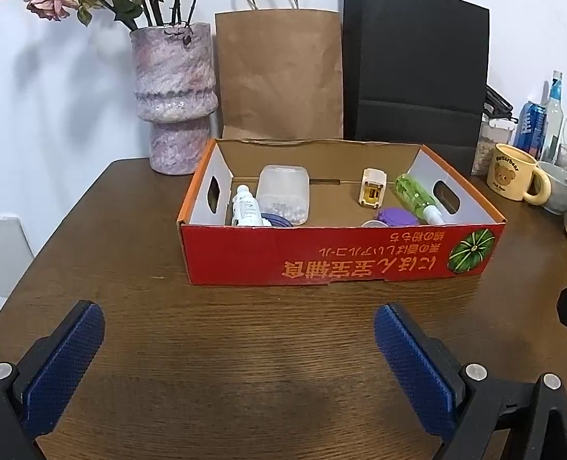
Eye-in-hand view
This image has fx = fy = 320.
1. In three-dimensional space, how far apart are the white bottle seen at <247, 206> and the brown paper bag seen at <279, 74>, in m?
about 0.259 metres
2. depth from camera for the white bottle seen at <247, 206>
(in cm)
about 32.2 centimetres
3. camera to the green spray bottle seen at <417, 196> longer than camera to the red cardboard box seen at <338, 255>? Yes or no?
yes
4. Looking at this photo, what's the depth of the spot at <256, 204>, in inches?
about 13.1 inches
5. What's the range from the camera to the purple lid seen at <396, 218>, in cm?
about 37.2 centimetres
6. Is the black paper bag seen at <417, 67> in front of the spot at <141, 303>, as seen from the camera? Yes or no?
no
